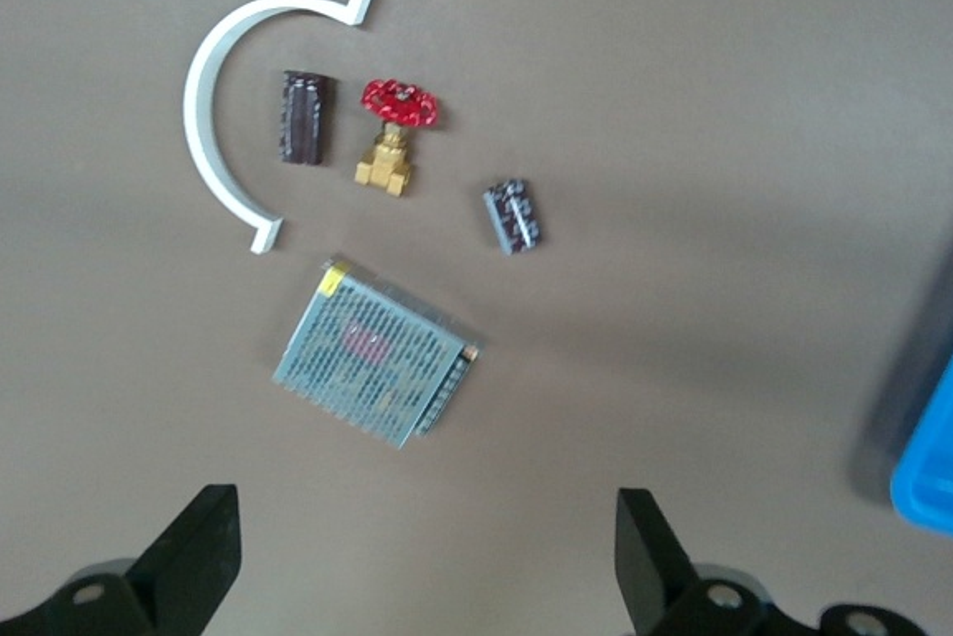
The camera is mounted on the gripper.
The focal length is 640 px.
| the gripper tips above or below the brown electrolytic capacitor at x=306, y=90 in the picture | Below. |
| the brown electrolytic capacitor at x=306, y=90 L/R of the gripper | Left. |
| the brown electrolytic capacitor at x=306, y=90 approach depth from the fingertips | 0.282 m. |
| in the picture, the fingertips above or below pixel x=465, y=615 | Above. |
